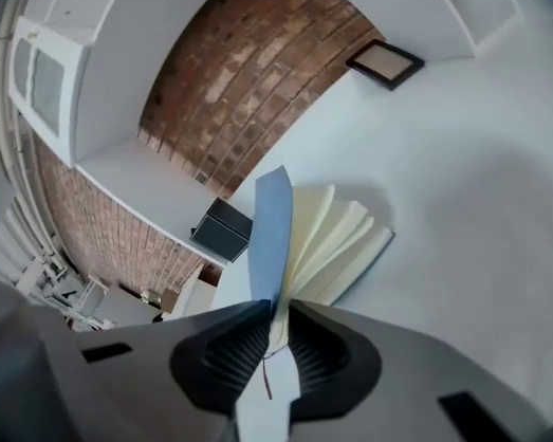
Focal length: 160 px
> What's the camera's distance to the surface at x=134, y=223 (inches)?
29.7 inches from the camera.
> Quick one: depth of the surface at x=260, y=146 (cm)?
I'd say 49.1 centimetres.
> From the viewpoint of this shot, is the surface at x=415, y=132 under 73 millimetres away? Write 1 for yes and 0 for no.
0
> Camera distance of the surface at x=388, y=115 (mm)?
Close to 222 millimetres.
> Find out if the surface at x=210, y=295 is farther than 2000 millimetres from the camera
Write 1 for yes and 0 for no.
0
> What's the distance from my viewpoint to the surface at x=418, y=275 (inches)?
About 4.3 inches.
